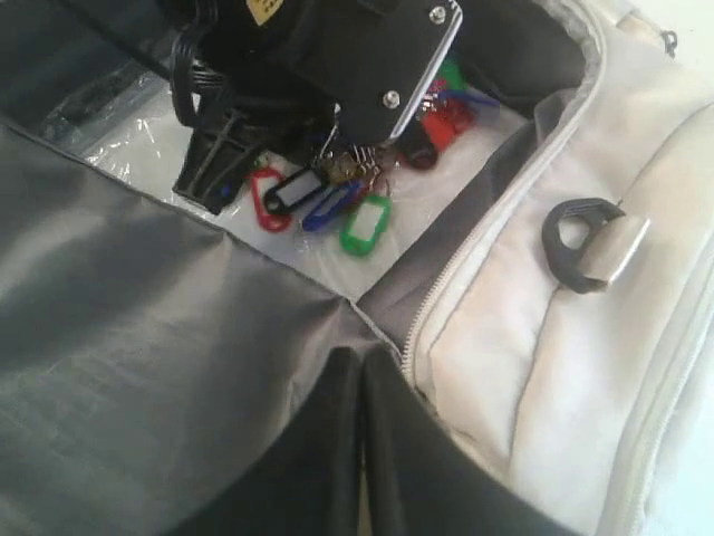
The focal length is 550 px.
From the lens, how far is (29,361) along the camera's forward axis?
27.1 cm

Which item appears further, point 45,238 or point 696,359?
point 45,238

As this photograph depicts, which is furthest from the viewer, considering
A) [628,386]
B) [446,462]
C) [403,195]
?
[403,195]

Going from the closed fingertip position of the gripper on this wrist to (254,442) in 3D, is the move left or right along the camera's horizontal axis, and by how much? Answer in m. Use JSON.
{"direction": "left", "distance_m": 0.049}

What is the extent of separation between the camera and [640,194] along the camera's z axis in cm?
23.6

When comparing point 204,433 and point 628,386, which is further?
point 204,433

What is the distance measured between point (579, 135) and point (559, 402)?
0.12 m

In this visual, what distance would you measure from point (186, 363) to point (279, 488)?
8.65 inches

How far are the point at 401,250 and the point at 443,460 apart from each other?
0.26 meters

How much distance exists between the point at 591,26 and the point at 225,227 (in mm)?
226

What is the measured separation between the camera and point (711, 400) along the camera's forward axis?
0.19 metres

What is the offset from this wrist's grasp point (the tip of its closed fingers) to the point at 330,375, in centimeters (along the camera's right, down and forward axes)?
(-0.6, -1.0, -1.9)

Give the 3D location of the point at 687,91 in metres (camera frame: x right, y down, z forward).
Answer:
(0.147, -0.068, 0.246)

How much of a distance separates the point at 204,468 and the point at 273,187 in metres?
0.16

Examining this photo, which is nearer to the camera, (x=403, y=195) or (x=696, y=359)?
(x=696, y=359)

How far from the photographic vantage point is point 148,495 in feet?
0.83

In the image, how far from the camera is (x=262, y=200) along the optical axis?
0.34 m

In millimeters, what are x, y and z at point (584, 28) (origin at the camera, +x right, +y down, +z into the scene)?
(110, -105, 269)

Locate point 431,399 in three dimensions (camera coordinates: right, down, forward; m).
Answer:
(0.026, 0.053, 0.189)

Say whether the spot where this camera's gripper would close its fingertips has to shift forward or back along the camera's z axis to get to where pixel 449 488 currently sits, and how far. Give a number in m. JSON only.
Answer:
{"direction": "back", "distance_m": 0.052}

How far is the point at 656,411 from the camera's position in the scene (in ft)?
0.60

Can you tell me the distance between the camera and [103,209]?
0.945ft

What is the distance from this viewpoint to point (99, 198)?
0.952 feet

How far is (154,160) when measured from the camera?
1.169 ft

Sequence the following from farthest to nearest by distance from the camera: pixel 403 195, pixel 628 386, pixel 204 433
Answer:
1. pixel 403 195
2. pixel 204 433
3. pixel 628 386

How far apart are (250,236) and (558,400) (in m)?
0.21

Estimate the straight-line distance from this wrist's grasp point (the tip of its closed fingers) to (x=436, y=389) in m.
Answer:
0.07
